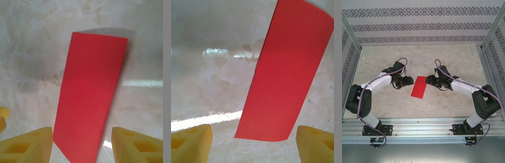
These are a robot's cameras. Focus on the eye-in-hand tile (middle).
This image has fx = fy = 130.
<question>In the wrist camera, up or down from the end effector centerline, how far is the paper seen at column 287, row 71?</question>
<answer>up by 4 millimeters</answer>
<question>How far must I translate sideways so my jaws align with the paper seen at column 287, row 71?</question>
<answer>right by 47 millimeters</answer>
<question>How much does the wrist need to advance for the fingertips to be even with the paper seen at column 287, row 71?</question>
<answer>about 105 millimeters</answer>
